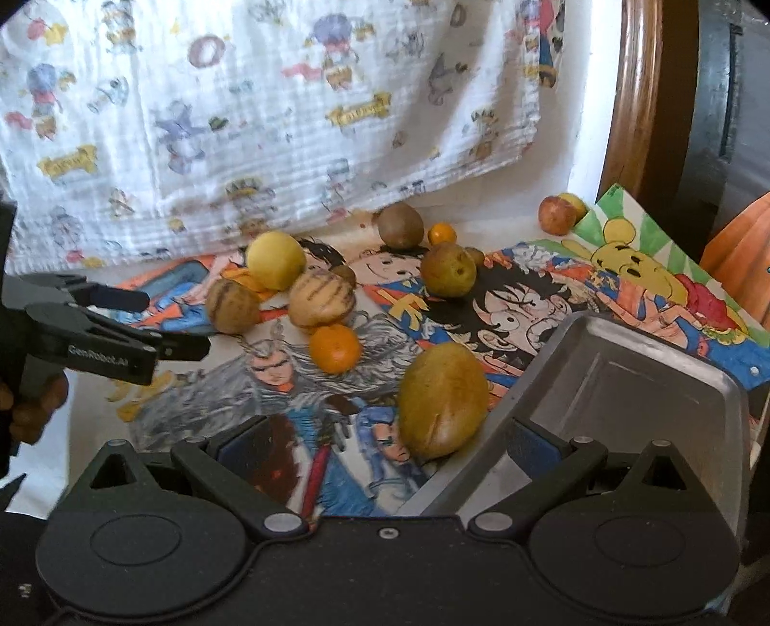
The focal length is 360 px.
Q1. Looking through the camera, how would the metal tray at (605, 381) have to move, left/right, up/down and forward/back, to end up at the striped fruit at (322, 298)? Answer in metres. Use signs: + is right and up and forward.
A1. -0.221, 0.064, 0.010

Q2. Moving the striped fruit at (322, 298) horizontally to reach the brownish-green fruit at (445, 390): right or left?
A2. right

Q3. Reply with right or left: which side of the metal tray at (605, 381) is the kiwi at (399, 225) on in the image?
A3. left

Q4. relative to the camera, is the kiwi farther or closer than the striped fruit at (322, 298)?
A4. farther

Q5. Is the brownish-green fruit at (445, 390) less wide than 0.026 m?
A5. Nope.

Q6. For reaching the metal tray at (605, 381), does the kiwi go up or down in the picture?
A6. down

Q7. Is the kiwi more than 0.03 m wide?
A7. Yep.

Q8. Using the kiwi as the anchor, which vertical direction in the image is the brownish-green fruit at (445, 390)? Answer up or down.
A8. down

